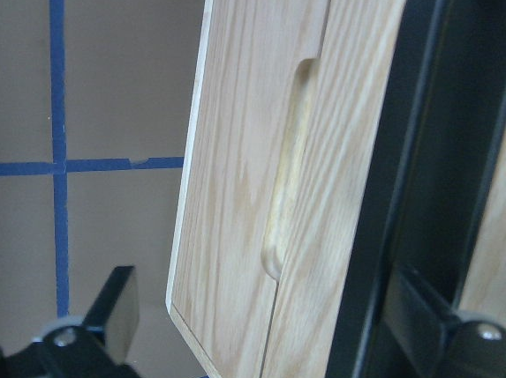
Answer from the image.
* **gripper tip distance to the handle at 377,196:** 55 mm
